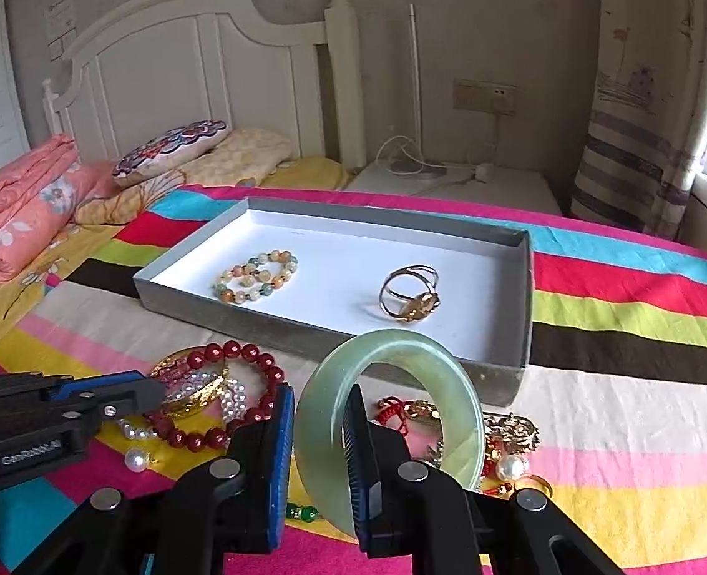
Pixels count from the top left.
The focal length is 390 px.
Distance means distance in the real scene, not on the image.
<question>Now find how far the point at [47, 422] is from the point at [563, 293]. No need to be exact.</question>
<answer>34 cm</answer>
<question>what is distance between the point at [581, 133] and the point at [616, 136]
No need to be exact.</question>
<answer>33 cm</answer>
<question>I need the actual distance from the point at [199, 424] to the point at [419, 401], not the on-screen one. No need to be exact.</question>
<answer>12 cm</answer>
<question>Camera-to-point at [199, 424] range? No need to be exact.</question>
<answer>20 cm</answer>
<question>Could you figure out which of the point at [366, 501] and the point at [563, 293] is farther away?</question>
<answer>the point at [563, 293]</answer>
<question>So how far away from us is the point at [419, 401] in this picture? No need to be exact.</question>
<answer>20 cm</answer>
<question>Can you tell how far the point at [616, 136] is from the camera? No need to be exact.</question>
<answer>60 cm</answer>
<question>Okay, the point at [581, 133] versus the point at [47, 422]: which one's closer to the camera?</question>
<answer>the point at [47, 422]</answer>
